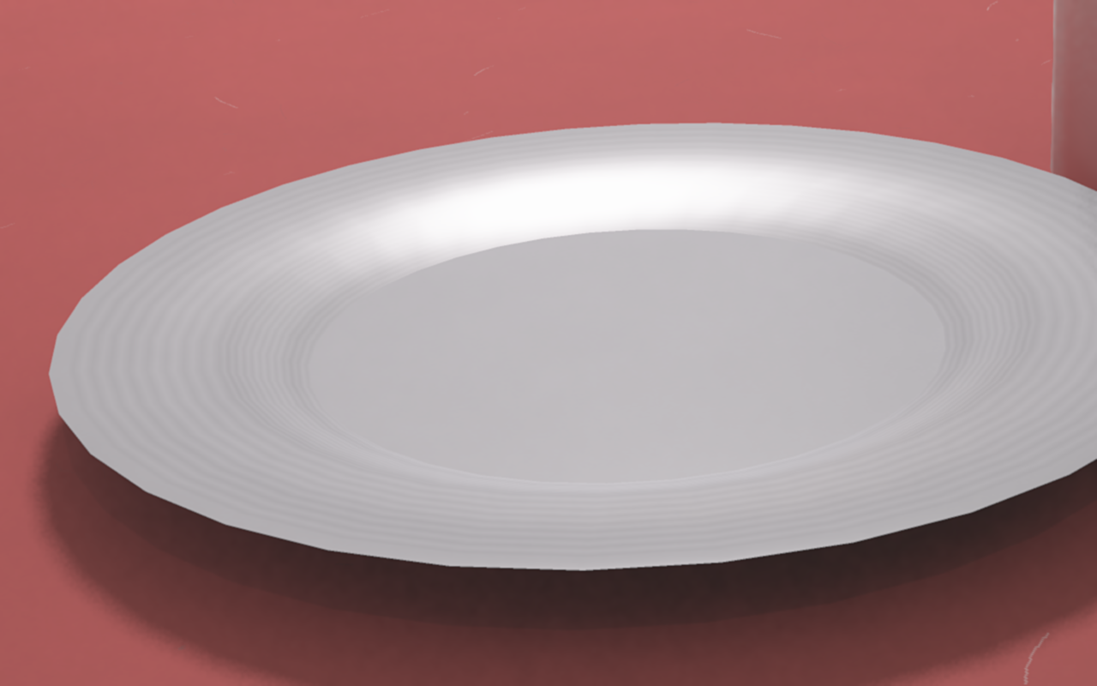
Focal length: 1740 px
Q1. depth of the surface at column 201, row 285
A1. 331 mm

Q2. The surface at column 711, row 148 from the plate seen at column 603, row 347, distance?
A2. 92 mm

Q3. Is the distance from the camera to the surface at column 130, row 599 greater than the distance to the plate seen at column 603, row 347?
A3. No

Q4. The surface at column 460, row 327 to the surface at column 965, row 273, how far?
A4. 94 mm

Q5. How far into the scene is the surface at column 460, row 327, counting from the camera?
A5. 324 mm

